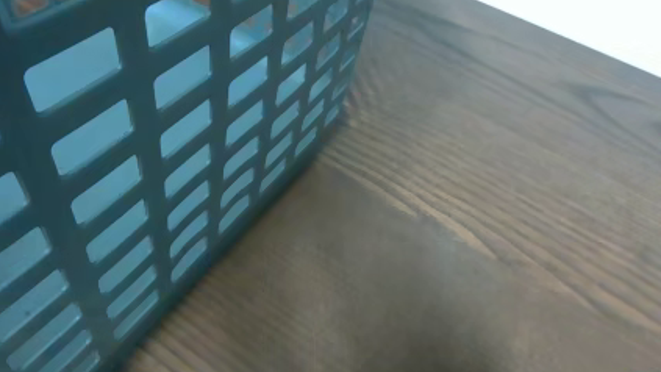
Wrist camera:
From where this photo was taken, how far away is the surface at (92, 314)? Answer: 19.5 cm
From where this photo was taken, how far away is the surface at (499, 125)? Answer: 43.3 cm
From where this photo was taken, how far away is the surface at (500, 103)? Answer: 45.5 cm
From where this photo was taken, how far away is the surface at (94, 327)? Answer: 20.3 cm
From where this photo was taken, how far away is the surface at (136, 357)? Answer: 26.7 cm
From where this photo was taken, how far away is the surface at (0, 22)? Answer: 10.6 cm
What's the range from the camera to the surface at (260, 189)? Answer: 29.2 cm
